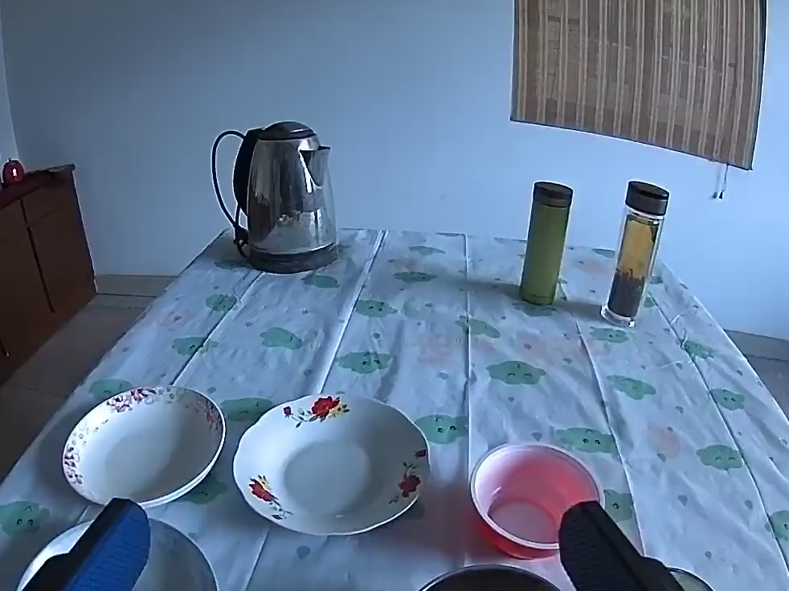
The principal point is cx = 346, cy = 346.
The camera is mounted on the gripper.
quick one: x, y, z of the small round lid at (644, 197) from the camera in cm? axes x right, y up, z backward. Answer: 40.8, 22.9, -57.9
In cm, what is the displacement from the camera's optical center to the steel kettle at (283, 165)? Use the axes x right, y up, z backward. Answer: -11.4, 32.0, -75.7
